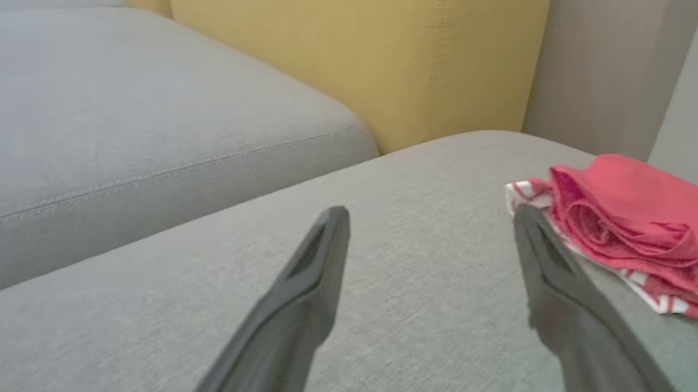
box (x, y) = No box in view.
range offset the spot at pixel 517,77 behind the spot at pixel 193,258 = 40.1 centimetres.
the yellow backrest at pixel 360,1 distance from lens = 66.6 centimetres.
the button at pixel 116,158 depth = Not visible.
